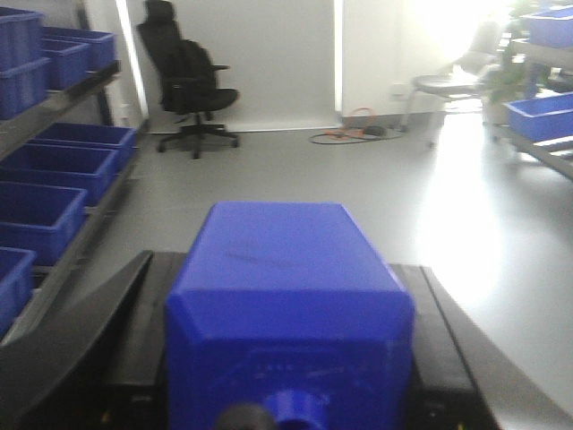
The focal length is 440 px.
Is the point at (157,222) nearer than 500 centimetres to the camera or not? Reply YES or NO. YES
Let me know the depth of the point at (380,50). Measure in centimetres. about 355 centimetres
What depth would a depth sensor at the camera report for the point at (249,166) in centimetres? about 308 centimetres
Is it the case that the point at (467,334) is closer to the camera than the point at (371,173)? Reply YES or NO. YES
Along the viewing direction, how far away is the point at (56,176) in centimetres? about 198 centimetres
